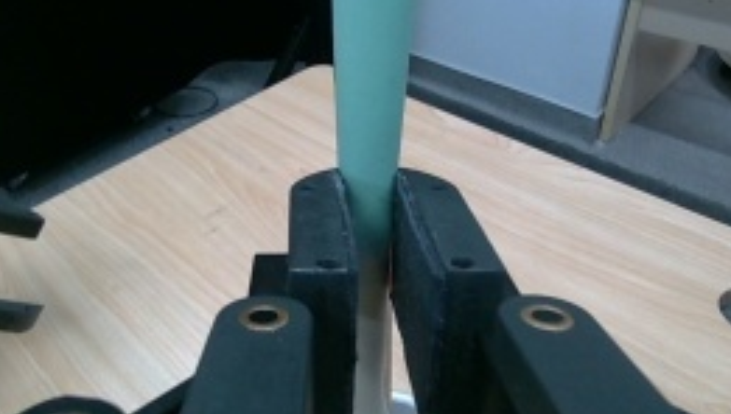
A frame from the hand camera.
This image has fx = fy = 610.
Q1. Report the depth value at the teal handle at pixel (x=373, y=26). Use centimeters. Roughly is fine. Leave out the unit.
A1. 8

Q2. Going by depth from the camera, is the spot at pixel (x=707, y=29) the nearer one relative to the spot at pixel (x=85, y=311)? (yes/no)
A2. No.

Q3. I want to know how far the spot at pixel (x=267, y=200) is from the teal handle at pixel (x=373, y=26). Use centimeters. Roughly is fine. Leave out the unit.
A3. 52

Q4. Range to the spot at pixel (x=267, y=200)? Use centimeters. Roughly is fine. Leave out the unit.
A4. 59

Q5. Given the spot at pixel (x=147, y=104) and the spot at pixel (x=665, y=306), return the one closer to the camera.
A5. spot at pixel (x=665, y=306)

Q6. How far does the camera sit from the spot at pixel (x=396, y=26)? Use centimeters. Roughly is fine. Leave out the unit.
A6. 8

